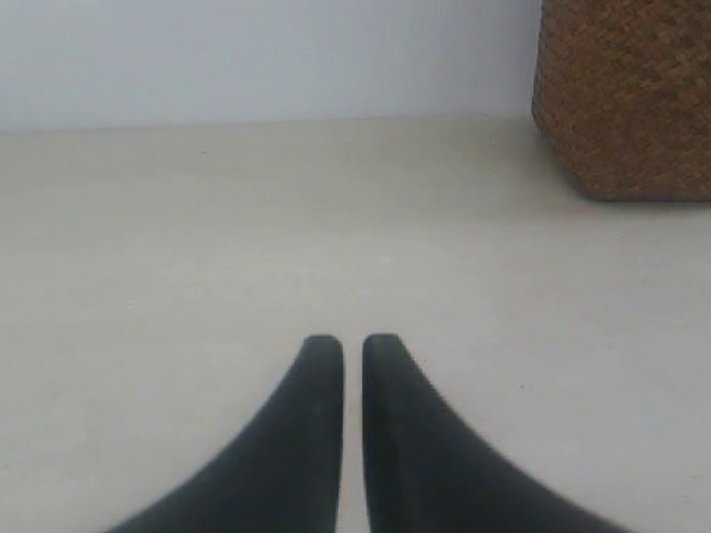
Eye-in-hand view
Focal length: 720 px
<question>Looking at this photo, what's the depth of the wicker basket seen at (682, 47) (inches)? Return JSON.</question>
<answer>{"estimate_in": 17.6}</answer>
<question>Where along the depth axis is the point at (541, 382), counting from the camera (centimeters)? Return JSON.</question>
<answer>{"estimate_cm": 39.1}</answer>
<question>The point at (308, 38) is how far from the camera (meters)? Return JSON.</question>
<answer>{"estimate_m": 0.633}</answer>
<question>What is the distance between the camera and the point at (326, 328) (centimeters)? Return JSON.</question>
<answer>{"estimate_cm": 43.1}</answer>
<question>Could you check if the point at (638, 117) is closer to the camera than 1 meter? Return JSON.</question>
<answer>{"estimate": true}</answer>
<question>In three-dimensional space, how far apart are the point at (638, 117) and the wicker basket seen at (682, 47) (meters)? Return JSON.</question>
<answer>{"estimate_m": 0.057}</answer>
